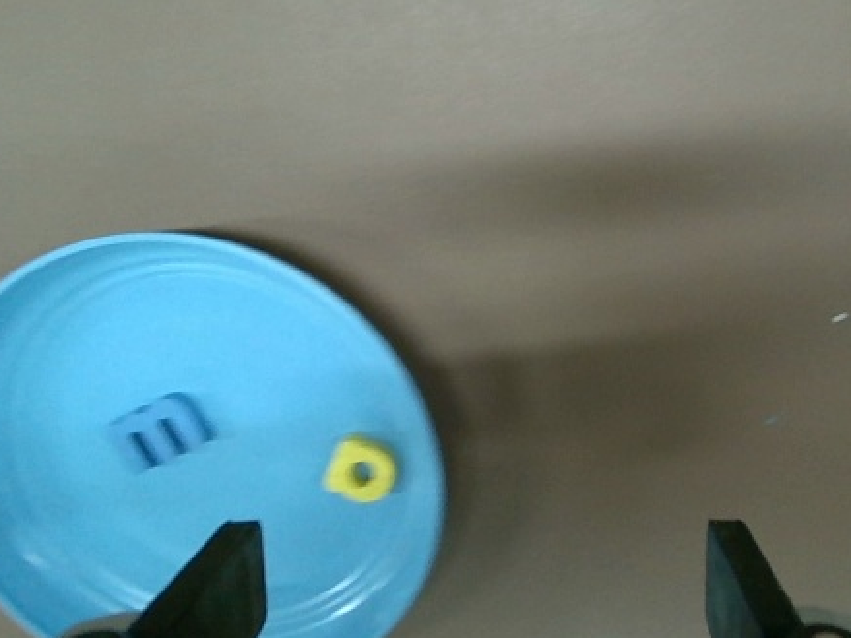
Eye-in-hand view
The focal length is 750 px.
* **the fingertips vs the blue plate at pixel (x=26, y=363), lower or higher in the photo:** Lower
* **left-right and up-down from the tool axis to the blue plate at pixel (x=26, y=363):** Left 19 centimetres, up 1 centimetre
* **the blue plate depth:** 29 centimetres
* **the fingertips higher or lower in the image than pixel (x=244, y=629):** Higher
